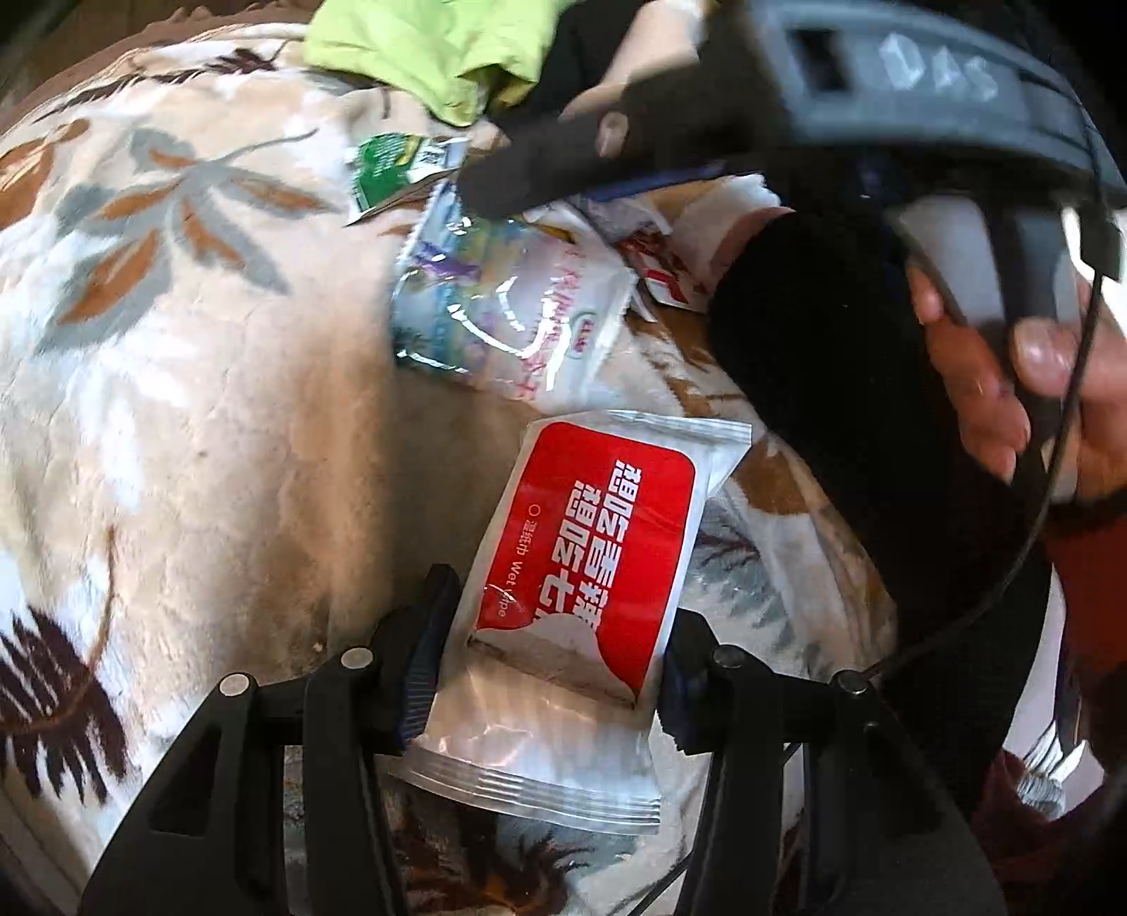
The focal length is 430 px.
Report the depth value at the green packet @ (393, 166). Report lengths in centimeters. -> 13.7
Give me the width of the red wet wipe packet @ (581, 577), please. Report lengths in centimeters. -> 3.8
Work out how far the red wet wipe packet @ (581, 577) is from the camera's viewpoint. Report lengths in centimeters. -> 8.7
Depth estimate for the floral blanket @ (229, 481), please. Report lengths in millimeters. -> 99
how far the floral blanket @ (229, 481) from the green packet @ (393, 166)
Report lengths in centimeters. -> 13.3
